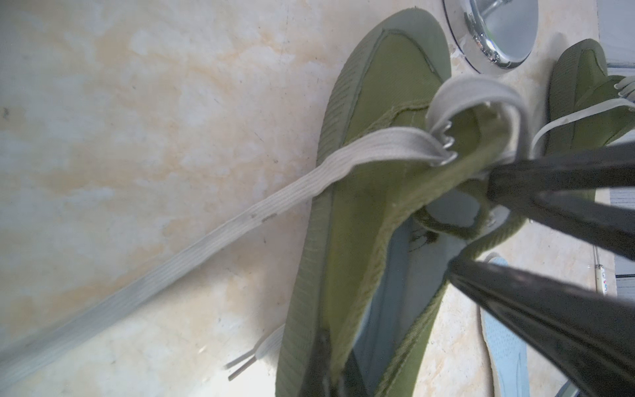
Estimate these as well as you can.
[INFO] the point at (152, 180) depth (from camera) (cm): 12
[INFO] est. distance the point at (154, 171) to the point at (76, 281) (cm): 6
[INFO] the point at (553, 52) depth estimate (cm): 33
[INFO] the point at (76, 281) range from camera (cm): 10
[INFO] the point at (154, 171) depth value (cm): 12
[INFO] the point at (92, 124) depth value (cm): 11
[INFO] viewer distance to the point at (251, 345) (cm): 14
